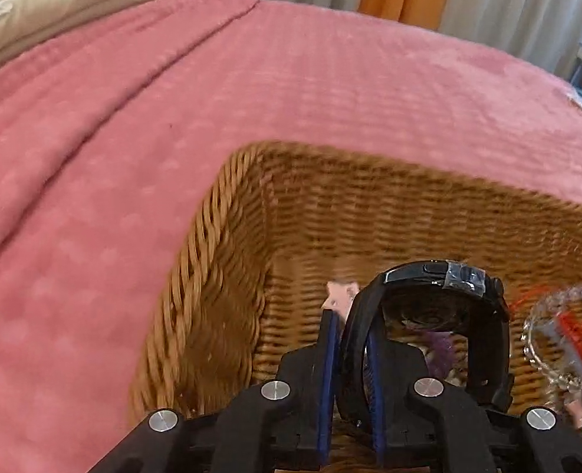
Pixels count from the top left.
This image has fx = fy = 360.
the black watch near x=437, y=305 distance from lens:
11.4cm
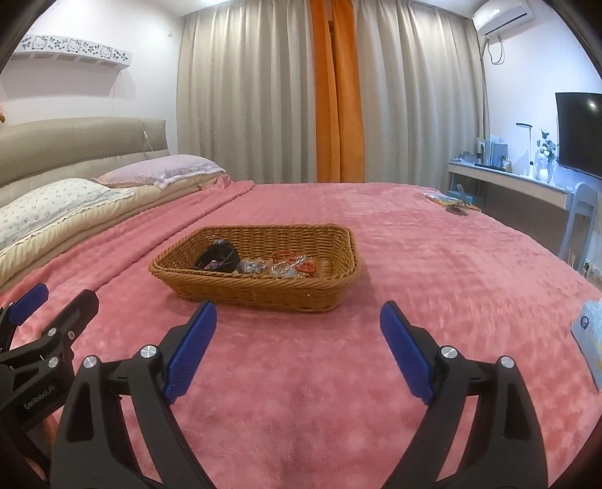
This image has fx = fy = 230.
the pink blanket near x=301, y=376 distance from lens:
18.9cm
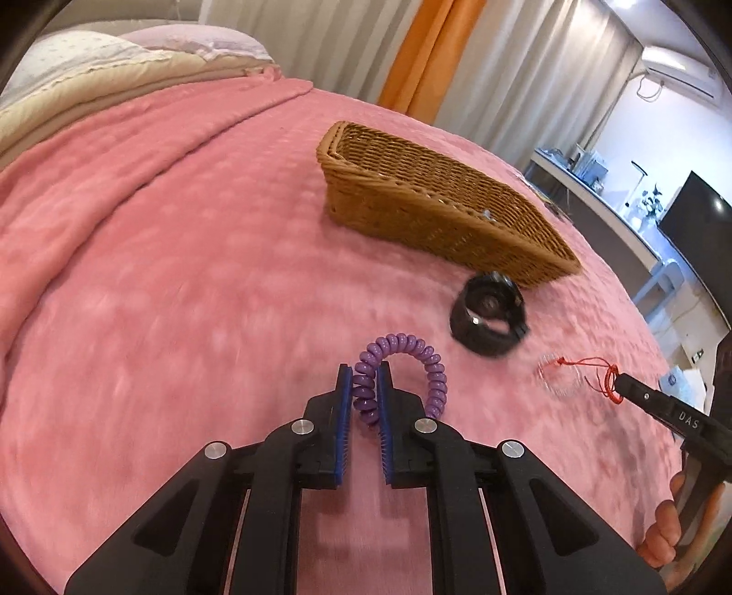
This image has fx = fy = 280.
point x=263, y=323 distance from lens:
14.2cm
